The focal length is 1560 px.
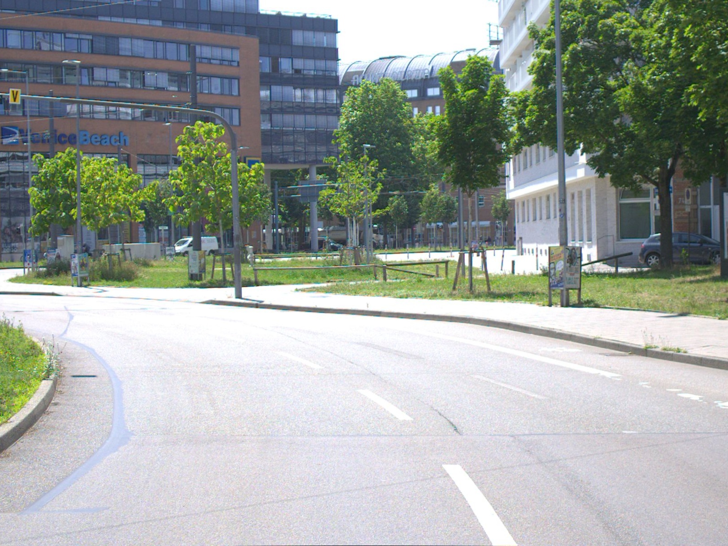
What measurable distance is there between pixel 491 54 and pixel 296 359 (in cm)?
2052

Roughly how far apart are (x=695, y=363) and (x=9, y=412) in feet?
36.0

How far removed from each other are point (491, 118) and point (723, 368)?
21004 mm

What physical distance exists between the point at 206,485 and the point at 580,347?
15147mm

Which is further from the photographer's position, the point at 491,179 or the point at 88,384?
the point at 491,179

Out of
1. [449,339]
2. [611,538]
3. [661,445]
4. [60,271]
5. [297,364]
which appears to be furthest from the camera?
[60,271]

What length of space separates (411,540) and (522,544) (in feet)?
1.89

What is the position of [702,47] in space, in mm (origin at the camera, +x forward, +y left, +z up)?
(31958, -6931, 4587)

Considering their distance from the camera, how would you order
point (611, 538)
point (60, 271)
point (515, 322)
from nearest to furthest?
point (611, 538), point (515, 322), point (60, 271)

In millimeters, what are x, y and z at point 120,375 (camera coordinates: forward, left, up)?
(18444, 2882, -1203)

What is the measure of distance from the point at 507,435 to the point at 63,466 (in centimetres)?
386

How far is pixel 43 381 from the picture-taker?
15830mm

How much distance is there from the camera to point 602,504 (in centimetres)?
935

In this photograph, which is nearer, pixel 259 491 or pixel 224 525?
pixel 224 525

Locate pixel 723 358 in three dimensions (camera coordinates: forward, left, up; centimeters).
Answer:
(2071, -477, -113)

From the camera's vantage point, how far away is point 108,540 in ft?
26.3

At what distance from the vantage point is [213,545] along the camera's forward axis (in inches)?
315

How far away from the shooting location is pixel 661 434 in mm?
13093

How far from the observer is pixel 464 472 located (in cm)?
1069

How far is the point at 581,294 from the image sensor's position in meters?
37.7

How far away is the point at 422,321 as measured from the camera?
31553 millimetres

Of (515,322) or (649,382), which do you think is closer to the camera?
(649,382)

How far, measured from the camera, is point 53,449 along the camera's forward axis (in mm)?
11693
